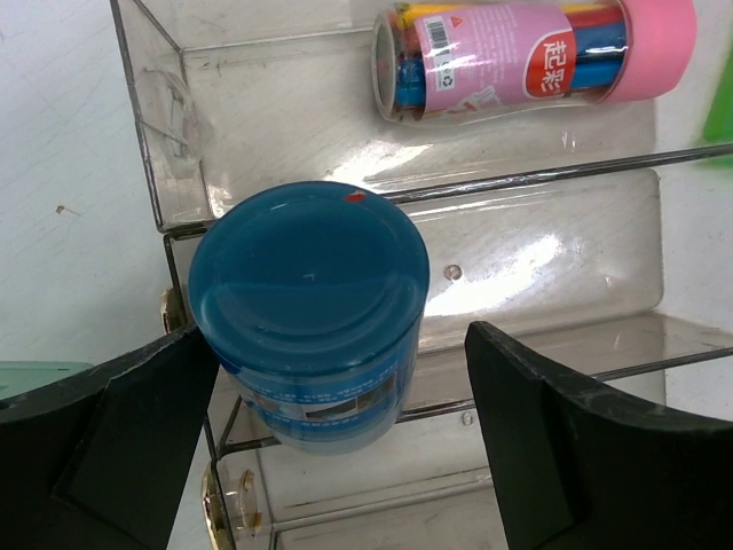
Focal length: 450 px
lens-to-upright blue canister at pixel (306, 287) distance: 11.2 centimetres.
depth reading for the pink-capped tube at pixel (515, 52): 16.6 centimetres.
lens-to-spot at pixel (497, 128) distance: 21.5 centimetres.
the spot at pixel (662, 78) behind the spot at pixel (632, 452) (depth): 12.0 centimetres.
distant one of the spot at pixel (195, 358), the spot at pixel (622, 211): The spot at pixel (622, 211).
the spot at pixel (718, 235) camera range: 23.5 centimetres.
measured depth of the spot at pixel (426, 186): 21.5 centimetres.
